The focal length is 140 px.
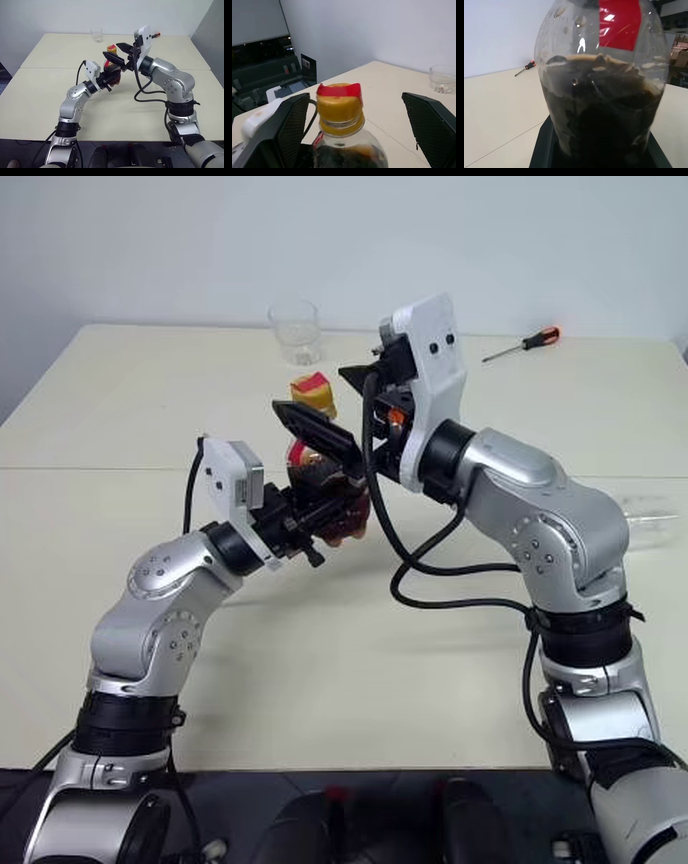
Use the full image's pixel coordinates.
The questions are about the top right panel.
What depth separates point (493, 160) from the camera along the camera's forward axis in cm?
22.8

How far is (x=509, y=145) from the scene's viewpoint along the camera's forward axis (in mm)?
257

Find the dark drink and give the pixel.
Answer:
(604, 119)

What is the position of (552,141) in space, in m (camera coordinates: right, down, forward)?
(-0.012, 0.027, 0.067)

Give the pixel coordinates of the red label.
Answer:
[618, 21]

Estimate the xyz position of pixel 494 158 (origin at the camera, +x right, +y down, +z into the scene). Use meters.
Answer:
(-0.141, 0.126, 0.231)

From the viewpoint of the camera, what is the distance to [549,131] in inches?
2.74

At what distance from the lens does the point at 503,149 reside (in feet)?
0.815

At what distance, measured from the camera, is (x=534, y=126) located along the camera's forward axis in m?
0.308

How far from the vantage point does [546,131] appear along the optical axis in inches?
2.74

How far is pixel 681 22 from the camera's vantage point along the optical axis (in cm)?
11.2

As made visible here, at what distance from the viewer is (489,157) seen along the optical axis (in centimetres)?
23.2
